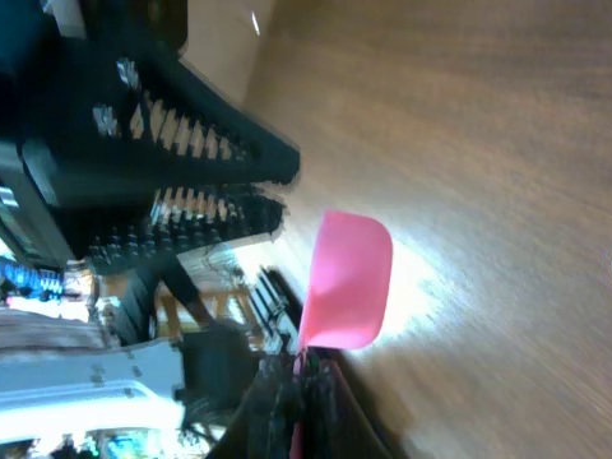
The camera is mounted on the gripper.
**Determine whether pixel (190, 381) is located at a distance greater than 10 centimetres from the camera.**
yep

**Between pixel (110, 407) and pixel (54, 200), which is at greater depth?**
pixel (110, 407)

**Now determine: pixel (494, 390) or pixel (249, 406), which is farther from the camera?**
pixel (494, 390)

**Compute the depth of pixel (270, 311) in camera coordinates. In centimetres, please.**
54.5 centimetres

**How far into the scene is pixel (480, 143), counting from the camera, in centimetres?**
34.0 centimetres

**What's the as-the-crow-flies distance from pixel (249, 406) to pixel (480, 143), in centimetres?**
32.7 centimetres

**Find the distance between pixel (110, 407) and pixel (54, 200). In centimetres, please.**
26.6 centimetres

